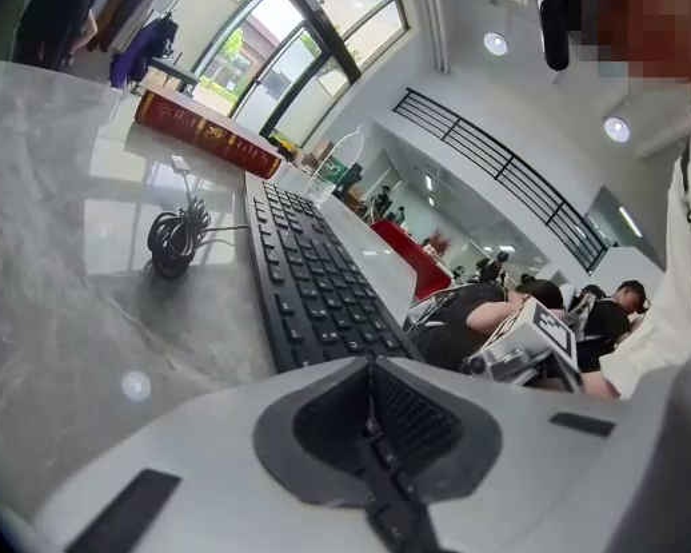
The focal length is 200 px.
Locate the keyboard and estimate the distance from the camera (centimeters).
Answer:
(320, 281), 17.6 centimeters

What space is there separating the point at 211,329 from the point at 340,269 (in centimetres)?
13.8

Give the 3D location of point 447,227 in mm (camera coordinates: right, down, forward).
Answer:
(2499, -1176, 4453)

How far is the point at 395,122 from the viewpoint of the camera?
3.626 meters

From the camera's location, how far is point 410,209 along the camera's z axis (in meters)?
4.808

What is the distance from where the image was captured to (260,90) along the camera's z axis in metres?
2.293

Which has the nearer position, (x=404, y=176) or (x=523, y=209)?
(x=523, y=209)

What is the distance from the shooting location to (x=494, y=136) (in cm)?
272.2

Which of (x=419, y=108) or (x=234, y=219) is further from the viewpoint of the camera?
(x=419, y=108)

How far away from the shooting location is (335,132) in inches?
134.96

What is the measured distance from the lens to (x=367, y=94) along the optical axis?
10.019 ft

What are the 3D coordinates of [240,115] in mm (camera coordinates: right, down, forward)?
(-1724, -2460, 2443)

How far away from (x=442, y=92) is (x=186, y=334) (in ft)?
17.536

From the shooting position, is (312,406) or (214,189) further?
(214,189)

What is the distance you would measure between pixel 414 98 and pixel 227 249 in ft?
17.365

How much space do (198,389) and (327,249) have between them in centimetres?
18.6

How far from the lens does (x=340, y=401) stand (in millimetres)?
89

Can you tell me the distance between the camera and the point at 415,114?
339.7 centimetres
